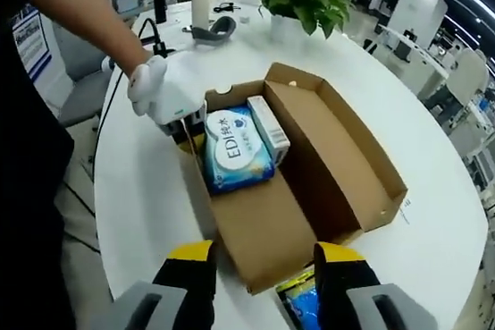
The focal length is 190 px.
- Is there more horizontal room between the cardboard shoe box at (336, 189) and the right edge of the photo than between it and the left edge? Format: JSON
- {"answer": "no"}
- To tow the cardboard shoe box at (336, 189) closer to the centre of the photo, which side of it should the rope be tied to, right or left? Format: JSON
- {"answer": "left"}
